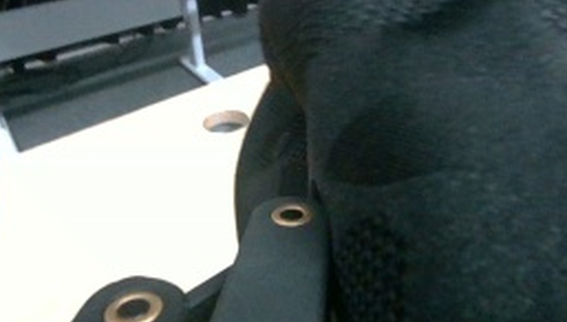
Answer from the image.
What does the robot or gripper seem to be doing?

It seems to be handling a dark cloth item at a table.

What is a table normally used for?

It is used for holding things or working on.

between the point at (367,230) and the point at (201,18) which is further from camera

the point at (201,18)

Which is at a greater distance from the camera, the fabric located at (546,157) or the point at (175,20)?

the point at (175,20)

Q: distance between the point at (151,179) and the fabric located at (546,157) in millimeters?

417 mm

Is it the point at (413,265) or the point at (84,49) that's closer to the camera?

the point at (413,265)

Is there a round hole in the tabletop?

Yes, there is.

